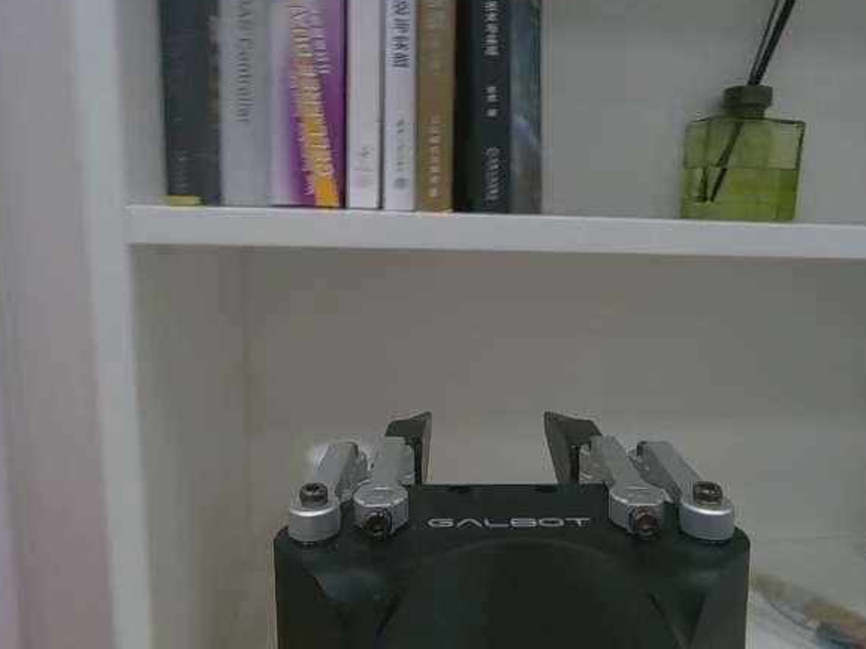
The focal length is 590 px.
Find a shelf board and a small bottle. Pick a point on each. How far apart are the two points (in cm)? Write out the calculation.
Shelf board: pixel (150, 223), depth ≈ 27.5 cm
Small bottle: pixel (742, 154), depth ≈ 51.3 cm
Gap across the image ≈ 40.3 cm
Depth gap = 51.3 − 27.5 = 23.8 cm
Distance = √(gap across the image² + depth gap²) = √(40.3² + 23.8²) = 46.8 cm
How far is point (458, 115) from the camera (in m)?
0.342
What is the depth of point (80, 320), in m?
0.510
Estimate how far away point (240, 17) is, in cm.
33.3
